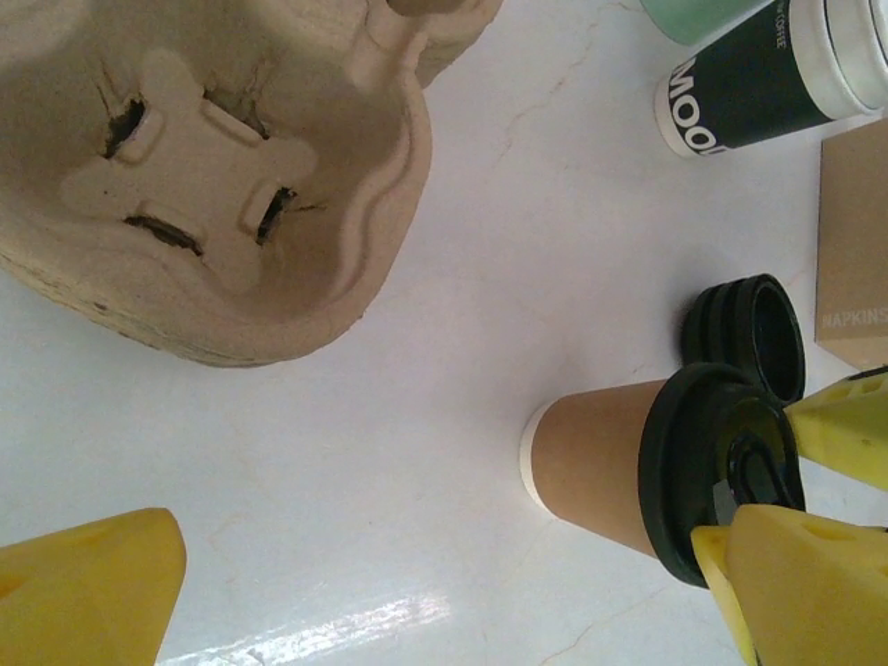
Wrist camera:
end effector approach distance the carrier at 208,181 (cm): 9.9
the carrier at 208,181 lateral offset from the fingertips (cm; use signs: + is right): -7.4
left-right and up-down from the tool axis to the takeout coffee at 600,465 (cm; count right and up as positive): 6.1, -7.4
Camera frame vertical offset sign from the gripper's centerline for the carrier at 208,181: up
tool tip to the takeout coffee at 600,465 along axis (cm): 10.8
